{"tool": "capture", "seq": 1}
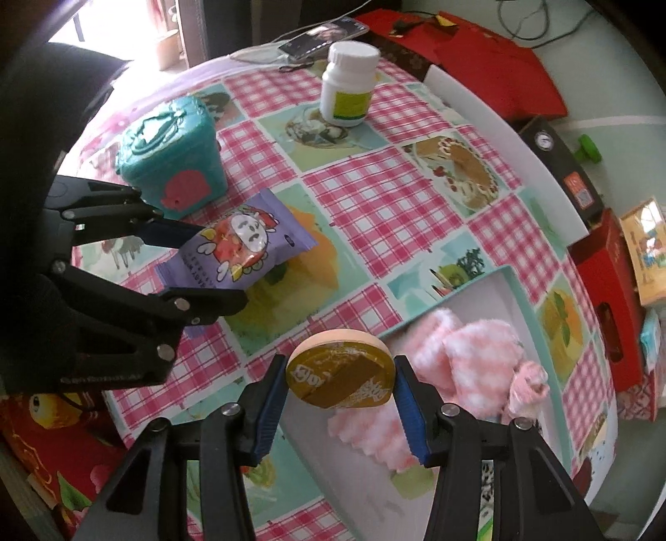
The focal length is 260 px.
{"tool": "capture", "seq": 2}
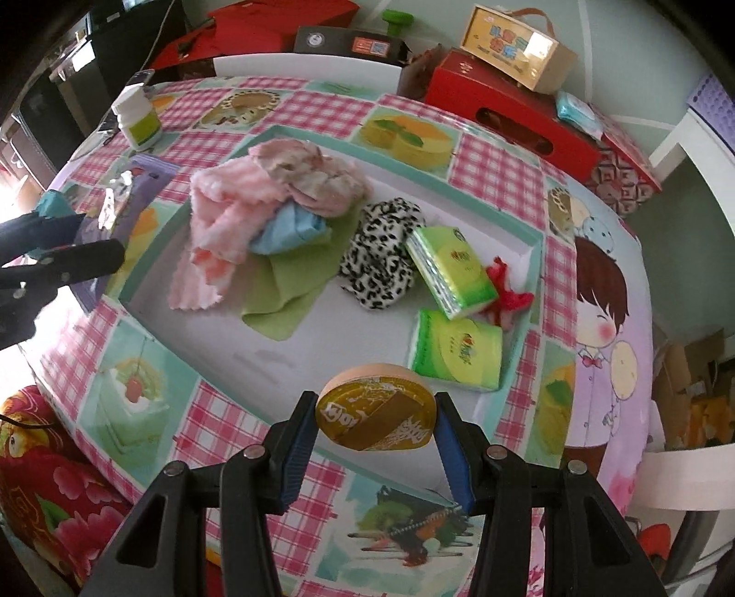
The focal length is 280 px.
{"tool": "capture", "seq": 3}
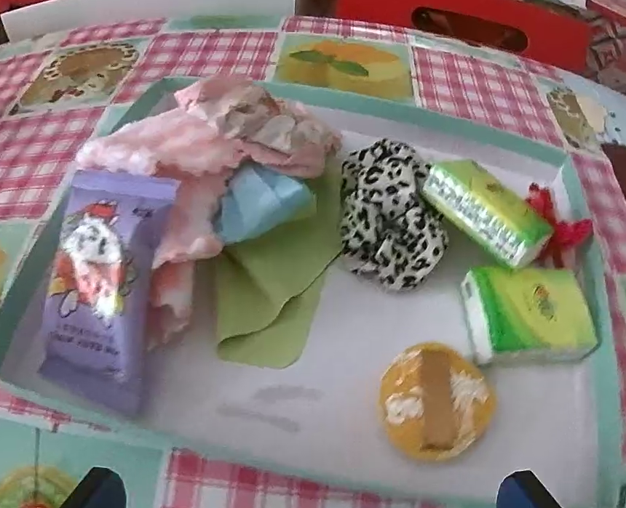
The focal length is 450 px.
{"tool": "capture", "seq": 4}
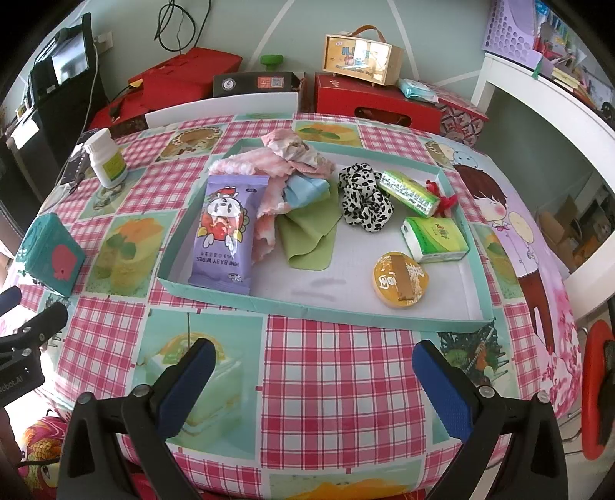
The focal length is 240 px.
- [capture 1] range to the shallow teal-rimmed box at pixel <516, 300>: 0.201 m
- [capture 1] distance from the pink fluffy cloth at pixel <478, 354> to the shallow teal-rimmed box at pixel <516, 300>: 0.112 m
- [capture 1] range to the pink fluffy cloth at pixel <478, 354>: 0.136 m
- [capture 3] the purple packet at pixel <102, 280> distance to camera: 0.171 m
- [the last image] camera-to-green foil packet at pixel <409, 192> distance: 0.213 m
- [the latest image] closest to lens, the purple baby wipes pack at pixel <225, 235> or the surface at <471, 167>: the purple baby wipes pack at pixel <225, 235>
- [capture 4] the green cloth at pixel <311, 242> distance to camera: 0.216 m
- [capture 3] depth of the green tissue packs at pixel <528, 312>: 0.192 m
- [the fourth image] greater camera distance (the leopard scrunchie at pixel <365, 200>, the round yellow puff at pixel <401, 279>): the leopard scrunchie
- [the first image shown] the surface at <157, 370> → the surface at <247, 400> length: 0.035 m
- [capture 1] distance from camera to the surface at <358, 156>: 0.244 m
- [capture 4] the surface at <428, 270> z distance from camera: 0.215 m
